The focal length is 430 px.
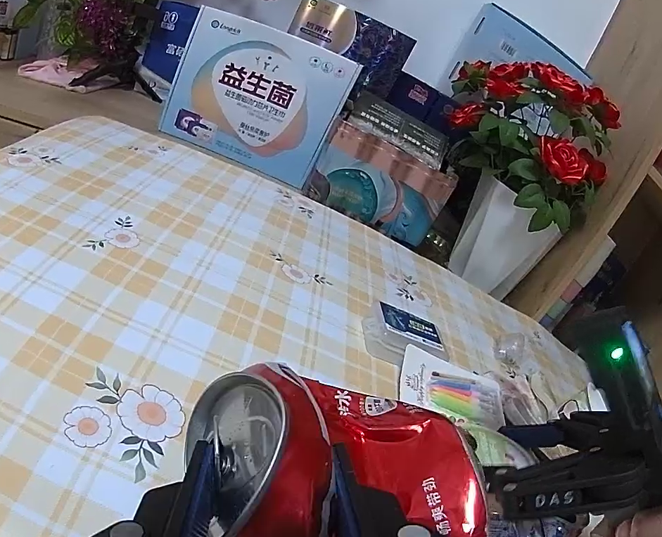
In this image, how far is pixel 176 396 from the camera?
23.7 cm

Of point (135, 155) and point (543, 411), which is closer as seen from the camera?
point (543, 411)

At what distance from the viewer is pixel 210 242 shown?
399 mm

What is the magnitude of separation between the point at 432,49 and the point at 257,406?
3.065 ft

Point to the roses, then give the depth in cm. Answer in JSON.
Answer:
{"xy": [546, 107], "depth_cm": 55.0}

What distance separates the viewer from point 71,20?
680 millimetres

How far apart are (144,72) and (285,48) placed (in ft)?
1.267

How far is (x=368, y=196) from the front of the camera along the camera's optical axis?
64.0cm

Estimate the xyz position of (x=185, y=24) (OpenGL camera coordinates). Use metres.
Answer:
(-0.268, 0.509, -0.746)

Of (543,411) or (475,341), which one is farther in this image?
(475,341)

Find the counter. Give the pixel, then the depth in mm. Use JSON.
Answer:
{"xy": [4, 268], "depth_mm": 244}

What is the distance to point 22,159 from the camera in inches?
14.54

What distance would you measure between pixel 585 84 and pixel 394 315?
0.766 metres

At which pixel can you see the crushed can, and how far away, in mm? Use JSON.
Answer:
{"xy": [404, 450], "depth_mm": 128}

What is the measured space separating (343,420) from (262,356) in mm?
186

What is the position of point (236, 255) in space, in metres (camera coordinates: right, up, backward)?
(-0.087, 0.013, -0.399)

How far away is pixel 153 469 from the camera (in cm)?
19.0

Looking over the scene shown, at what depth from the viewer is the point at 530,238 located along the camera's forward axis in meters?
0.650

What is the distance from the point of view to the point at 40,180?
0.353 metres

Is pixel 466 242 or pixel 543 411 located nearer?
pixel 543 411
